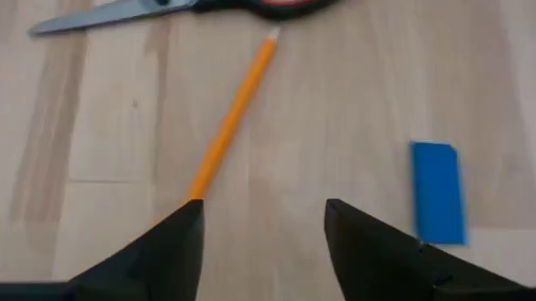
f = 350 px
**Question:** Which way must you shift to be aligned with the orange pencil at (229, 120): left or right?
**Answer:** left

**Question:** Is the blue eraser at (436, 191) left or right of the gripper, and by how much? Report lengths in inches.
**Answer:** 3.4 in right

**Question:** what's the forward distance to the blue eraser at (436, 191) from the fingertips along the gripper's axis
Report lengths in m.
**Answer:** approx. 0.050 m

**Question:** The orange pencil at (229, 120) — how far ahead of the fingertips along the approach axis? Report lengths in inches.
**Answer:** approx. 3.0 in

